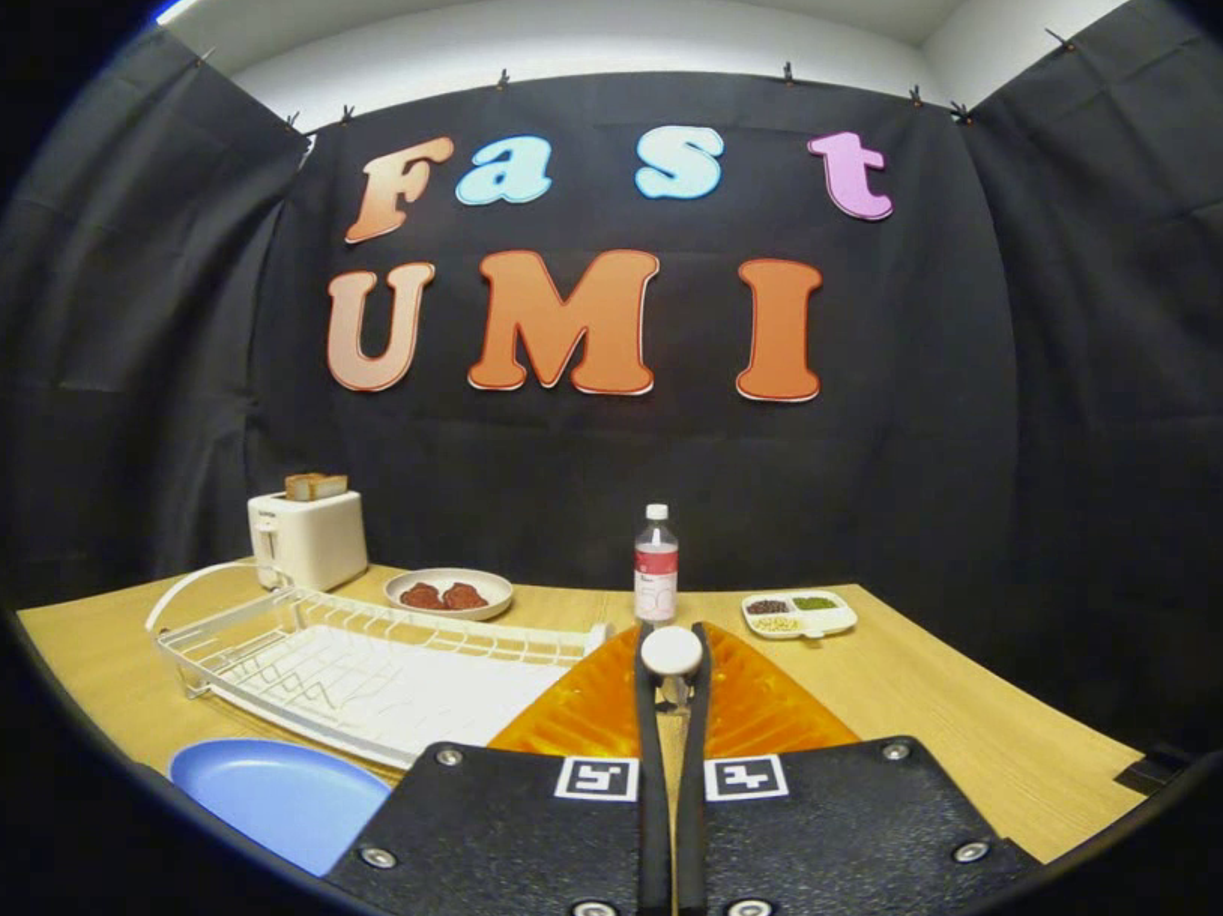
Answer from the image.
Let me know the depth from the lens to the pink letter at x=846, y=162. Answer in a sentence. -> From where the picture was taken, the pink letter at x=846, y=162 is about 89.2 centimeters away.
